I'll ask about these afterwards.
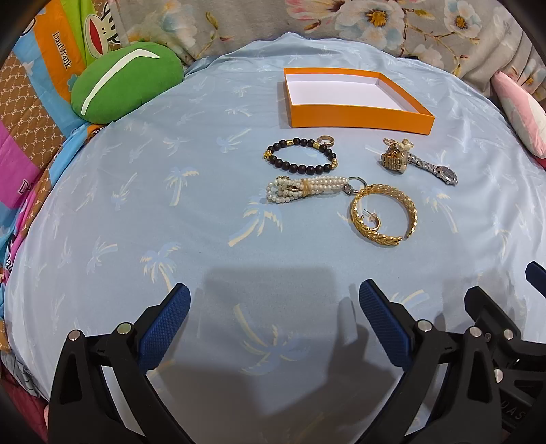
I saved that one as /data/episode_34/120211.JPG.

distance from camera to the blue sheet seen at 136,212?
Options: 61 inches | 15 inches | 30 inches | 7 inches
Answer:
7 inches
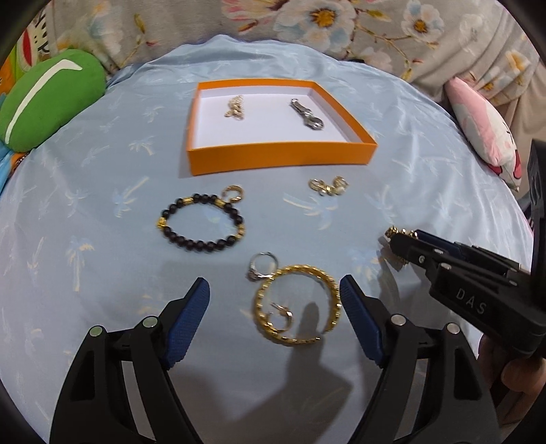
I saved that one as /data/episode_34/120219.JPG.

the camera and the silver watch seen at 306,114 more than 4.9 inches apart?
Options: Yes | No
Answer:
Yes
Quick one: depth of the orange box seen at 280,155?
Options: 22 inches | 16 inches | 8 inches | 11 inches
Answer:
8 inches
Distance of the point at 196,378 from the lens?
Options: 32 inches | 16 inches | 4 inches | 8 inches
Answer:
4 inches
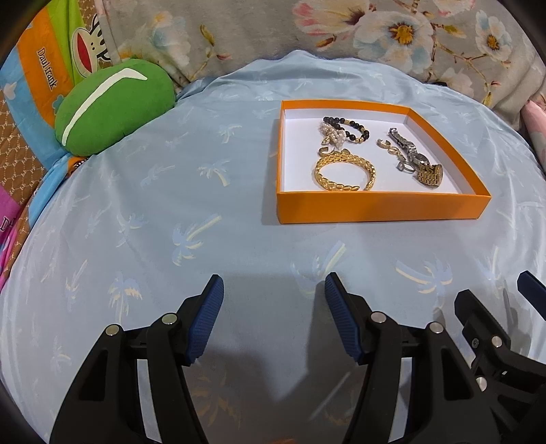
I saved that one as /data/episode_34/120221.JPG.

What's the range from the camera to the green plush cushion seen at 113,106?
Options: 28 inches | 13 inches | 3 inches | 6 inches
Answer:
13 inches
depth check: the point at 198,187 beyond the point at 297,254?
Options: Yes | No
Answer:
Yes
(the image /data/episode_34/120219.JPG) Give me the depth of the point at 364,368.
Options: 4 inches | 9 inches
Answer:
4 inches
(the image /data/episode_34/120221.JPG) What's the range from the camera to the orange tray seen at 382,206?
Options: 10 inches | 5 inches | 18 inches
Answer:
5 inches
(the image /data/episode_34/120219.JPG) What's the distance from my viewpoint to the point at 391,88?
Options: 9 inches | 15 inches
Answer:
15 inches
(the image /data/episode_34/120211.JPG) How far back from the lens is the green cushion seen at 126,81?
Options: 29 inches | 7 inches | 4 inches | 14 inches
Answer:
14 inches
